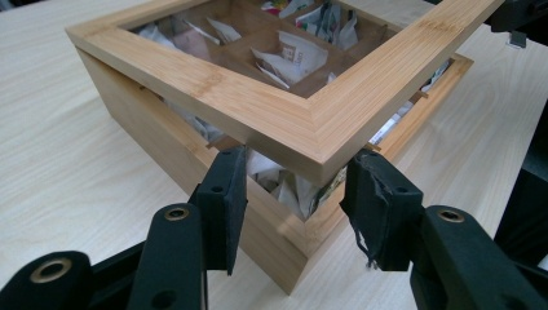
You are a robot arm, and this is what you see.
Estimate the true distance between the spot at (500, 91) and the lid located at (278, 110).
36.6 cm
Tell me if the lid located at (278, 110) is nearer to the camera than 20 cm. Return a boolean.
true
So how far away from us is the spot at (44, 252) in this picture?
18.9 cm
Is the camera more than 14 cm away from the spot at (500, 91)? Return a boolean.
true
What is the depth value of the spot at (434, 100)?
19.9 cm
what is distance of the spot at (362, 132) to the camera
9.3 cm
